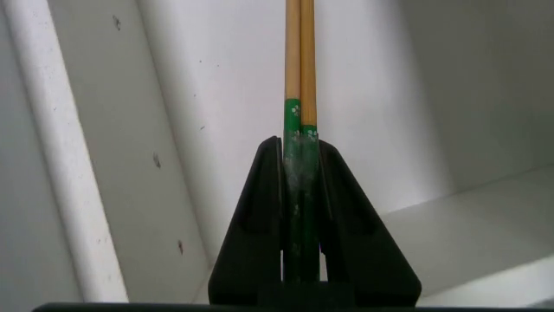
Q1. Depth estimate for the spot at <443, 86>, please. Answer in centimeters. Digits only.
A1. 27.3

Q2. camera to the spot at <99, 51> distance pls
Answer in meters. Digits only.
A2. 0.160

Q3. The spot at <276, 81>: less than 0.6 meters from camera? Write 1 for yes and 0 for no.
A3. 1

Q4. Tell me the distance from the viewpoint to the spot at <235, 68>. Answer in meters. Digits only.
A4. 0.258

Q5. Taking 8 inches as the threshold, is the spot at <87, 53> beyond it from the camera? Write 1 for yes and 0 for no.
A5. 0

